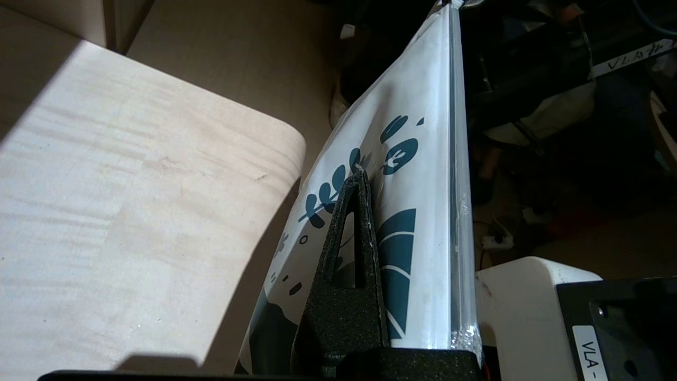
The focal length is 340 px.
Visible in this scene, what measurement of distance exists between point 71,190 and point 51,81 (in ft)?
0.294

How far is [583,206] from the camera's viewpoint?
1476mm

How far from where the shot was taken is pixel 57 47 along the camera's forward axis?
26.1 cm

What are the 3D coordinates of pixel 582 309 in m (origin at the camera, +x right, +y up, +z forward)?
(0.143, -0.067, 0.202)

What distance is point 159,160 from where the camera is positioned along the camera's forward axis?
26.4cm

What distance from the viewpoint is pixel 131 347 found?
207mm

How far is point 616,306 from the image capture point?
0.671 feet

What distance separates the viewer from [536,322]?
21.7 cm

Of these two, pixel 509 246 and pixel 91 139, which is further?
pixel 509 246

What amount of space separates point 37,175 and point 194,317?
13.7 cm

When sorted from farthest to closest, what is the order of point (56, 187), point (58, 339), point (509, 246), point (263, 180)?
point (509, 246) > point (263, 180) > point (56, 187) > point (58, 339)

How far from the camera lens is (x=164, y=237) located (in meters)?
0.243

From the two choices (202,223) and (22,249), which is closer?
(22,249)

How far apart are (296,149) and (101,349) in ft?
0.705

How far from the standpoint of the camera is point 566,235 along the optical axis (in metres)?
1.472

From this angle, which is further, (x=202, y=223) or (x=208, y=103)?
(x=208, y=103)

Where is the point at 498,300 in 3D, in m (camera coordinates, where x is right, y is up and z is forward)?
(0.115, -0.076, 0.250)

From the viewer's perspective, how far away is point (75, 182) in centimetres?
23.0

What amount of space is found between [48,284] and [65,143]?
98 millimetres

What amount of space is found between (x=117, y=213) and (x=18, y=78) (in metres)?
0.120

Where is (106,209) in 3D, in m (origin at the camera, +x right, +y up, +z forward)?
(-0.159, -0.009, 0.232)

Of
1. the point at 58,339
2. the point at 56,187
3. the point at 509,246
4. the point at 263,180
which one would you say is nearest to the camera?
the point at 58,339

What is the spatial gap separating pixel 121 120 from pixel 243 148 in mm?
95
